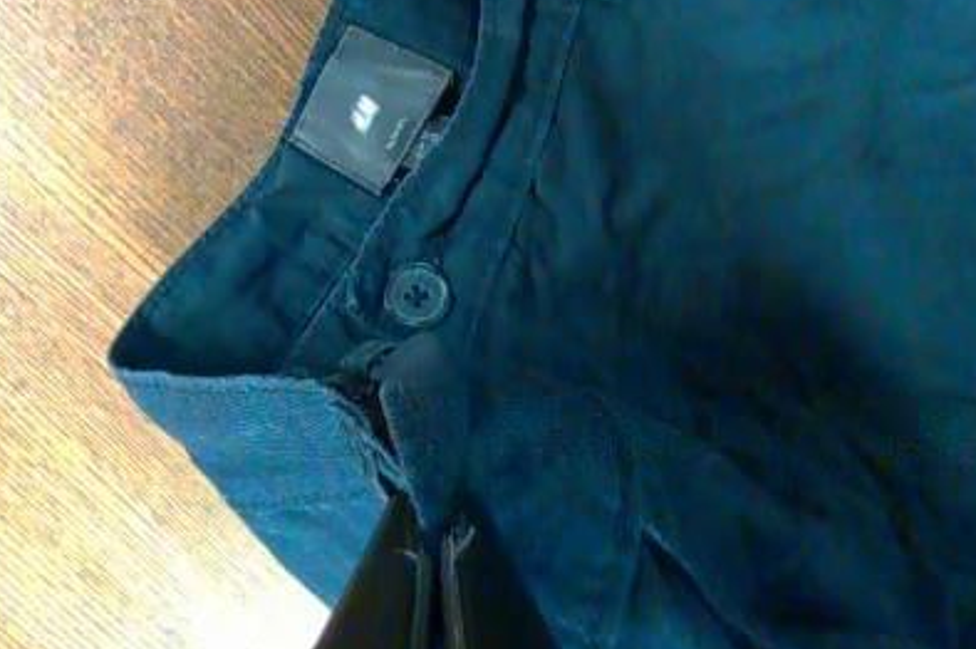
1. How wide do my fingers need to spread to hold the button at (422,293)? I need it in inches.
I'd put it at 0.7 inches.
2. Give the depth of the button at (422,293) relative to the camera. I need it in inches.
Its depth is about 8.9 inches.
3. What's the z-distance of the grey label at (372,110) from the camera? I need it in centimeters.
22.1 centimeters, roughly.
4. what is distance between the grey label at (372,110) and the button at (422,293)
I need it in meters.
It comes to 0.052 meters.
